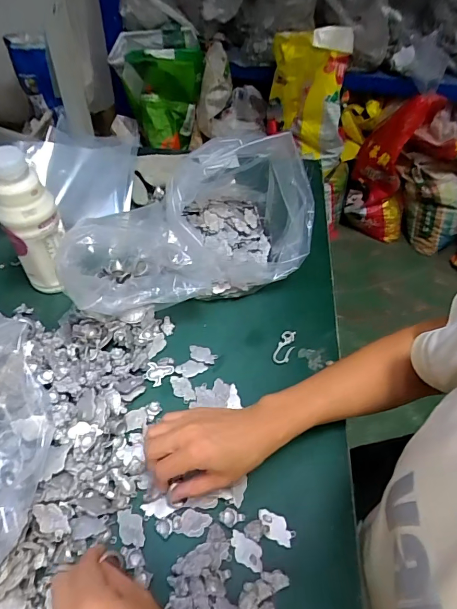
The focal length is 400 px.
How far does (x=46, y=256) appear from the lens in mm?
516

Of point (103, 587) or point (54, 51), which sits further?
point (54, 51)

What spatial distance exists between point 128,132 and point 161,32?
39.2cm

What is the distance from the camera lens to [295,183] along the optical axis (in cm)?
54.9

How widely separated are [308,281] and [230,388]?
0.215m

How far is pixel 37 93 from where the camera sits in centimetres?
180.7

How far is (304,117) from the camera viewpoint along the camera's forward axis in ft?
4.920

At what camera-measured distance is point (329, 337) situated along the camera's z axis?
1.721ft

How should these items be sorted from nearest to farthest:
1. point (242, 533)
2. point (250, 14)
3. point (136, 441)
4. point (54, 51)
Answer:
1. point (242, 533)
2. point (136, 441)
3. point (54, 51)
4. point (250, 14)

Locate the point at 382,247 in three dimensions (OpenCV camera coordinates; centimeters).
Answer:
(67.1, -24.6, 175.0)

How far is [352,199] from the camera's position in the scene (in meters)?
1.734

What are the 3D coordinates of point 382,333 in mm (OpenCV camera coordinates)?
(534, 100, 1392)

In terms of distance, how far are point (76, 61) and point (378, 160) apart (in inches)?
49.47

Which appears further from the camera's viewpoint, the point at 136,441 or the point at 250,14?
the point at 250,14

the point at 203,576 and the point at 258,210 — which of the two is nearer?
the point at 203,576

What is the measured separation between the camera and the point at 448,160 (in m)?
1.582

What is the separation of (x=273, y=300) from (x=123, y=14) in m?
1.517

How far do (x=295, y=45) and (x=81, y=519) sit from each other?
1.409m

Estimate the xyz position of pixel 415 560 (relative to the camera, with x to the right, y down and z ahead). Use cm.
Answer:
(11.3, 15.5, 24.3)

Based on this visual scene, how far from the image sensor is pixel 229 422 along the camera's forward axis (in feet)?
1.233

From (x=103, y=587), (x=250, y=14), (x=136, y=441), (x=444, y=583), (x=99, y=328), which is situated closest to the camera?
(x=444, y=583)

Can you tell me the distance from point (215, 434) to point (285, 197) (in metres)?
0.366

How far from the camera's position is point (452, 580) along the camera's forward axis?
21.7cm
